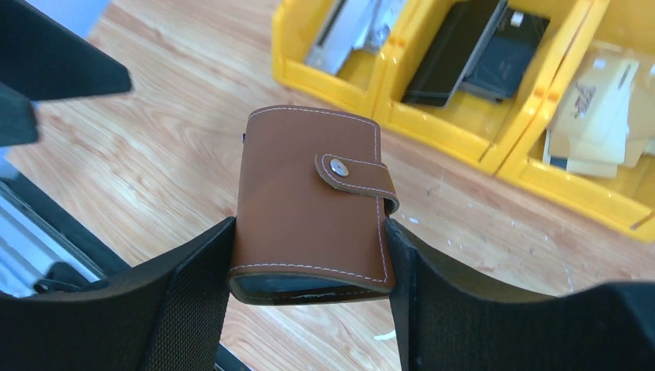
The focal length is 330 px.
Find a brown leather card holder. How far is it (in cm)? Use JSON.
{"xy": [317, 192], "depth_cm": 12.8}
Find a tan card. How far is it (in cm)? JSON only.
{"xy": [583, 120], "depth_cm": 28.8}
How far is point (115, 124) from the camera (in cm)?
42.9
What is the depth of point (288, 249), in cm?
11.4
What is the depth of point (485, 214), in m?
0.309
